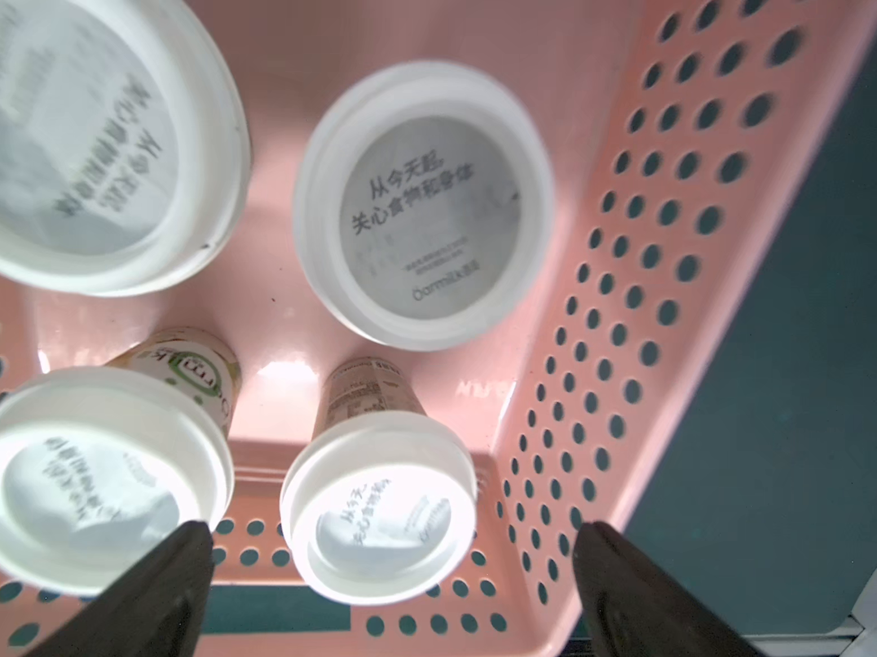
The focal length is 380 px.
For alignment with the pink basket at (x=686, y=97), how should the TCP move sideways and vertically in the tool frame?
Answer: right: 10.9 centimeters, up: 9.7 centimeters
For alignment with the yogurt lid at (x=99, y=461), how should the TCP move sideways and vertically in the tool frame?
Answer: left: 8.9 centimeters, up: 0.2 centimeters
Give the lateral move that would center the gripper on the white-lidded yogurt cup at (x=377, y=503).
Answer: left: 0.4 centimeters
how far in front of the tool tip is the pink basket, along the approach
Answer: around 10.0 centimeters
How far ahead of the fingertips, along the approach axis, is the white-lidded yogurt cup at (x=377, y=503)?
Answer: around 2.7 centimeters
how far till the fingertips are even with the yogurt lid at (x=99, y=461)
Answer: around 2.4 centimeters
